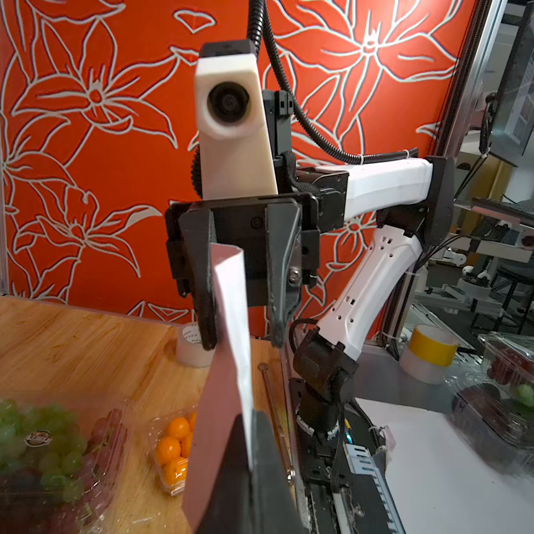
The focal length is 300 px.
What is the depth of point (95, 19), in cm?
63.1
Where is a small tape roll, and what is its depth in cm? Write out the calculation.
Position in the image: (432, 345)
Opposite edges: (428, 361), (439, 328)
Size in pixels = sqrt((439 - 428)**2 + (361 - 328)**2) = 35 px
True size ~ 7.2 cm
Distance from the camera = focal length * true size / size in pixels = 300 * 7.2 / 35 = 61.7 cm
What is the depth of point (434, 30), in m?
0.62
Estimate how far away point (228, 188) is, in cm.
18.9
